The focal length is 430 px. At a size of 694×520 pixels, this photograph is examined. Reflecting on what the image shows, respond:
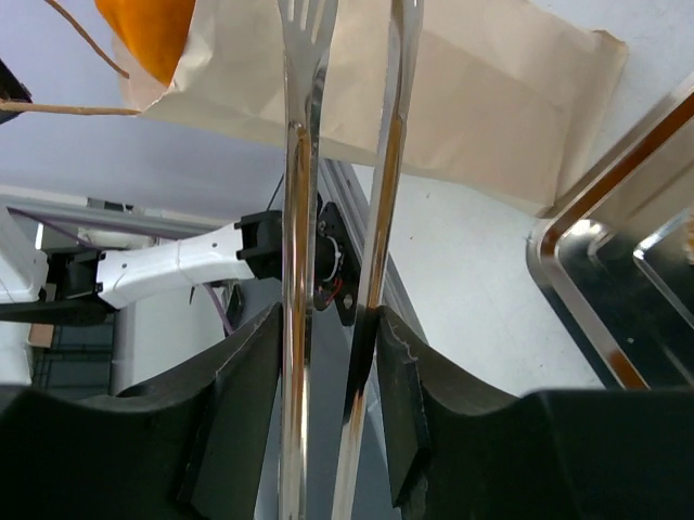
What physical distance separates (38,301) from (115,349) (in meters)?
2.192

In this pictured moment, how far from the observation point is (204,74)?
0.705ft

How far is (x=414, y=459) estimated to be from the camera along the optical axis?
0.069m

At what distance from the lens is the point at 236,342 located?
0.345 feet

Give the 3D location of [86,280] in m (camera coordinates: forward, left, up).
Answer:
(0.540, 0.335, -0.017)

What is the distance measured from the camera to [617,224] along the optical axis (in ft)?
0.978

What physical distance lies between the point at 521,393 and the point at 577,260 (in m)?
0.120

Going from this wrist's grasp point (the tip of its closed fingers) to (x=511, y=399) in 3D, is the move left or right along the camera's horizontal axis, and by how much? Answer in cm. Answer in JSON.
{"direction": "right", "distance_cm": 3.5}

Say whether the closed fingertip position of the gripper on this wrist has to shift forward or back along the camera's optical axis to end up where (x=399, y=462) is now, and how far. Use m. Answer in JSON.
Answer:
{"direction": "back", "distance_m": 0.061}

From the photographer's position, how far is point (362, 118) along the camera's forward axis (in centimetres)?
24.5

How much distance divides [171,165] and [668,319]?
772mm

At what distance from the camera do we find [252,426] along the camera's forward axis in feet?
0.332

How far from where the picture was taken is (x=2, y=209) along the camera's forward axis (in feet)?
1.454

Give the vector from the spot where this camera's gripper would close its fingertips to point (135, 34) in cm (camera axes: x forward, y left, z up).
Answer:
(6.1, 10.0, 13.3)

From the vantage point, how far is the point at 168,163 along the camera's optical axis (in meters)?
0.779

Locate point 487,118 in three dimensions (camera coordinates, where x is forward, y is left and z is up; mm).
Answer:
(273, -91, 96)

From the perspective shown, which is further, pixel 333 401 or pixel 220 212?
pixel 220 212

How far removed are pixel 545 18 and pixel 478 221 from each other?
0.600ft

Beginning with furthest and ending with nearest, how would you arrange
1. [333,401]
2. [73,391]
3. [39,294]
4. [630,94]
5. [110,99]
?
1. [73,391]
2. [110,99]
3. [333,401]
4. [39,294]
5. [630,94]

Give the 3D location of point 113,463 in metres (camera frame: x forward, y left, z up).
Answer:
(0.048, 0.027, -0.022)

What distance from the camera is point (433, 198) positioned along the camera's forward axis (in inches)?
18.59

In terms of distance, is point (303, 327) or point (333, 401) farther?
point (333, 401)

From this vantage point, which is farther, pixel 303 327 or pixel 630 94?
pixel 630 94

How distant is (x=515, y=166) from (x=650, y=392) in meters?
0.292

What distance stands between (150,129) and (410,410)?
2.545 feet

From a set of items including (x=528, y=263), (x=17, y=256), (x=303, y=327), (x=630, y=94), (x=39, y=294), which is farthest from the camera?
(x=39, y=294)

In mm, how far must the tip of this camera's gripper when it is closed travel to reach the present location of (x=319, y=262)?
463
